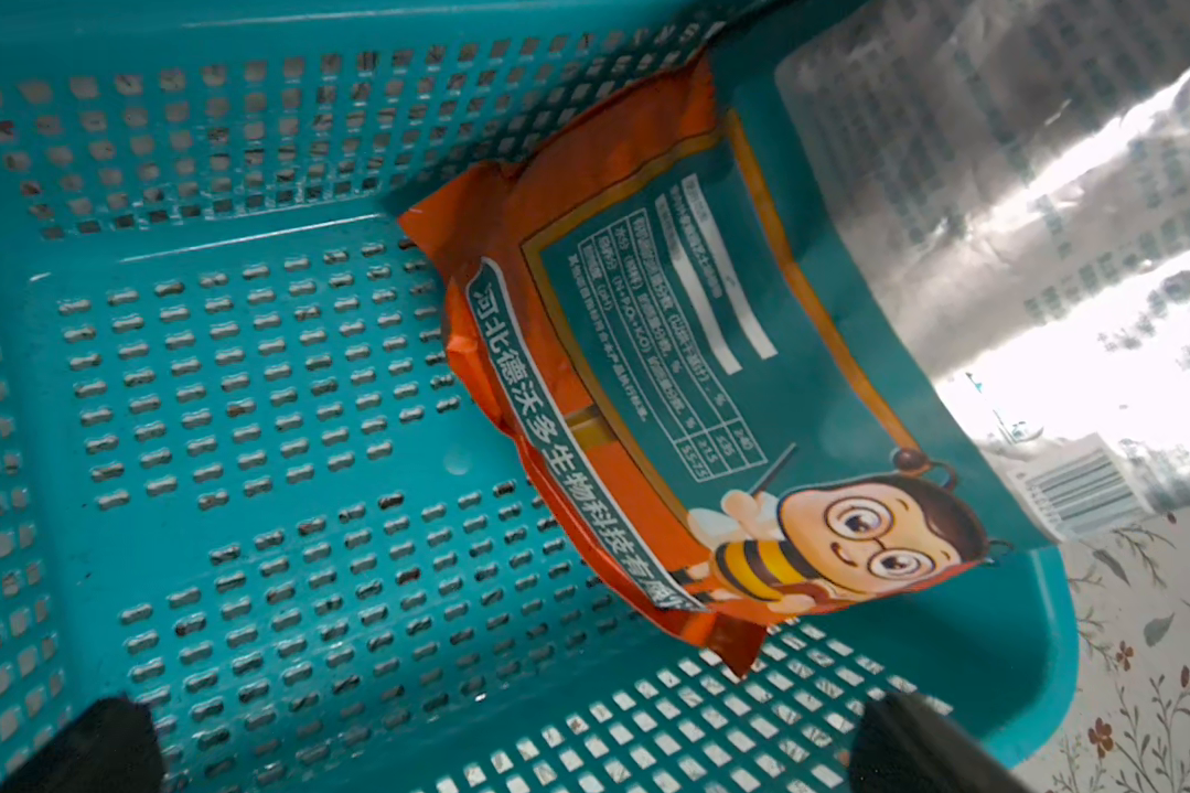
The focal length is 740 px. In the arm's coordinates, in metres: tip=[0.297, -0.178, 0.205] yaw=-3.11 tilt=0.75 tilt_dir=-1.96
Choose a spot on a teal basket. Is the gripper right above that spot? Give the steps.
Teal basket: at (81, 439)
Going straight down, the gripper lands at: (304, 561)
Offset right in the image ≈ -0.077 m
Offset up in the image ≈ 0.040 m
Image right, in the arm's axes = (cos(yaw), sin(yaw)) = (cos(-3.11), sin(-3.11)) = (-1.000, -0.032)
Image up, in the arm's axes = (-sin(yaw), cos(yaw)) = (0.032, -1.000)
Move = offset right × image right + offset up × image up = -0.077 × (-1.000, -0.032) + 0.040 × (0.032, -1.000) = (0.078, -0.038) m
Target = tip + move = (0.297, -0.178) + (0.078, -0.038) = (0.375, -0.216) m
Length of the move = √(0.078² + (-0.038)²) = 0.087 m
Lined up (within 0.02 m)? 0.087 ≥ 0.02, so no
